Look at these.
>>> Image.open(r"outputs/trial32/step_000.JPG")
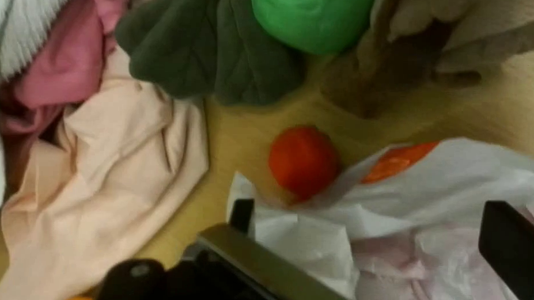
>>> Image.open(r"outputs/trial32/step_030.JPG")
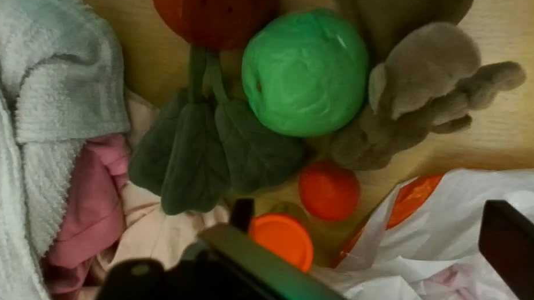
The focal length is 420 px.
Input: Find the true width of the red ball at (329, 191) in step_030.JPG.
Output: ~0.048 meters
